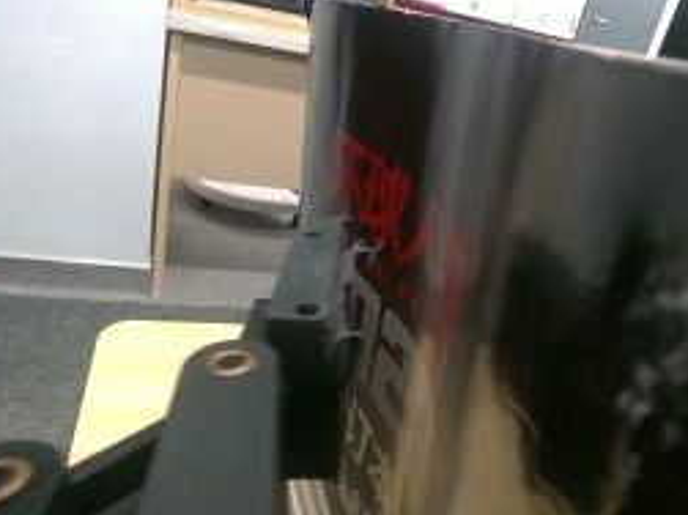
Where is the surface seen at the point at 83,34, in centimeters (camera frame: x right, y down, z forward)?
(-56.8, -49.0, 130.3)

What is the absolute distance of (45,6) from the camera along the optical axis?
1265mm

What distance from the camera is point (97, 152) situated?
143.5 centimetres

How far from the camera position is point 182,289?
5.448ft

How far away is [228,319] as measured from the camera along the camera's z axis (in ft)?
5.145

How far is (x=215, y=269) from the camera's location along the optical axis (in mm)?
1779

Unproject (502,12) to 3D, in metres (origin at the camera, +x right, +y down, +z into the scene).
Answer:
(0.502, -0.773, 1.818)

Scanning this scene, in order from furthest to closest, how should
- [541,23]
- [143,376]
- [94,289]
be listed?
[541,23], [94,289], [143,376]

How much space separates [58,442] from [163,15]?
90.6 centimetres

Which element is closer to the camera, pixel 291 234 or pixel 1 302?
pixel 1 302

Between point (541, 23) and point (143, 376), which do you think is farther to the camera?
point (541, 23)

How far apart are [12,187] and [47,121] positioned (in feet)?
0.630

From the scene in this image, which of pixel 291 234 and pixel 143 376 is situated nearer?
pixel 143 376

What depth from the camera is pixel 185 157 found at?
1.508 metres

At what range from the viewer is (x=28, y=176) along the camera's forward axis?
1.436 metres

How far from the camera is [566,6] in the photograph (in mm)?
1842

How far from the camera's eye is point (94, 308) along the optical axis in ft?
4.979

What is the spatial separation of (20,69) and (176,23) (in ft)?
1.168

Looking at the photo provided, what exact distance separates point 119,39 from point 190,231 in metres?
0.752

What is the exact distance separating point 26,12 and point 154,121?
0.339 metres

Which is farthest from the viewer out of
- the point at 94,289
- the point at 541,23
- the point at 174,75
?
the point at 541,23

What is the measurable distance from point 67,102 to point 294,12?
0.630 meters

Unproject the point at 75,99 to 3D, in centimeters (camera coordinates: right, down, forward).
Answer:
(-61.1, -36.1, 136.8)
